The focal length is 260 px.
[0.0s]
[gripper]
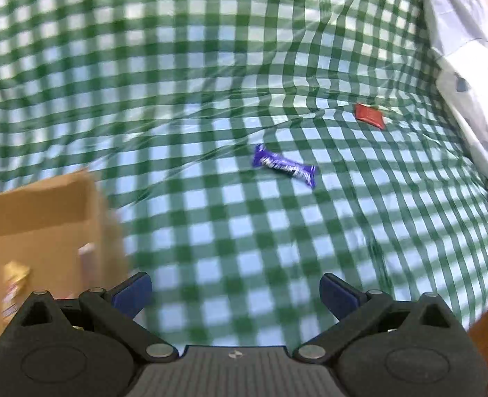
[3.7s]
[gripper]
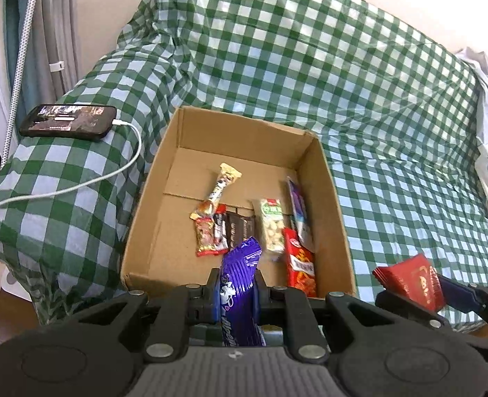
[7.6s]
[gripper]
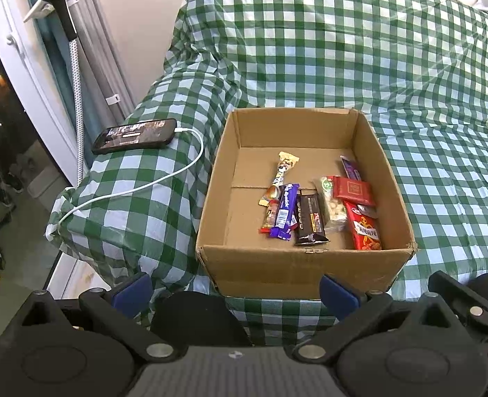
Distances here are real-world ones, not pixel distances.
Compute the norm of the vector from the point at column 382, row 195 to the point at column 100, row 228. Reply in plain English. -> The straight-line distance between the point at column 382, row 195 and the point at column 100, row 228 is 42 centimeters.
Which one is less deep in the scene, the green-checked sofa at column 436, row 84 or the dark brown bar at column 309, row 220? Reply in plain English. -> In this photo, of the green-checked sofa at column 436, row 84 and the dark brown bar at column 309, row 220, the one closer to the camera is the dark brown bar.
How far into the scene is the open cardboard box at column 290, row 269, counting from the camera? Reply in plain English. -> The distance between the camera and the open cardboard box at column 290, row 269 comes out to 31 centimeters.
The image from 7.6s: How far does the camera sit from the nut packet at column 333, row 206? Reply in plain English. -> From where the picture was taken, the nut packet at column 333, row 206 is about 41 centimeters away.
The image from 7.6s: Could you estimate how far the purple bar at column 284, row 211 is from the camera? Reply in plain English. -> Judging by eye, the purple bar at column 284, row 211 is 41 centimeters from the camera.
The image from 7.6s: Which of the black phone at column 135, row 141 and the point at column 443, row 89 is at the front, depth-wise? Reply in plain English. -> Comparing the black phone at column 135, row 141 and the point at column 443, row 89, the smaller distance from the camera belongs to the black phone at column 135, row 141.
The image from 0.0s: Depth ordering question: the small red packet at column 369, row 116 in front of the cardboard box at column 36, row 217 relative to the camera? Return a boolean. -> false
